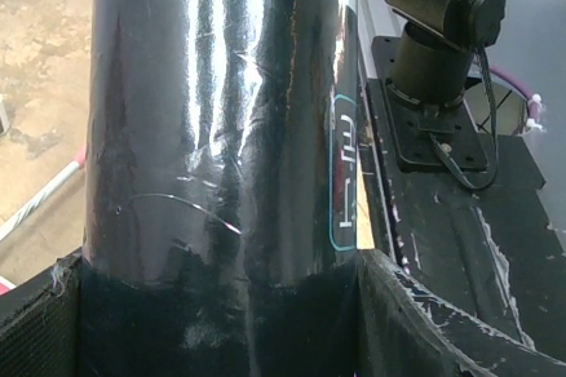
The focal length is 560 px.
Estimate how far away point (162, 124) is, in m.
0.11
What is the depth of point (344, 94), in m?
0.12
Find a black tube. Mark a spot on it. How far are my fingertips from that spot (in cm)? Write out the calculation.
Where the fingertips would meet: at (235, 263), depth ≈ 14.8 cm
Black tube: at (216, 376), depth ≈ 10.2 cm
Ahead = object depth - fingertip depth = 10.2 - 14.8 = -4.6 cm
Right of the fingertips ≈ -0.1 cm
Down from the fingertips ≈ 1.3 cm
Straight-line distance = √(ahead² + right² + down²) = √((-4.6)² + (-0.1)² + 1.3²) = 4.8 cm
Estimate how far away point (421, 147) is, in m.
0.44
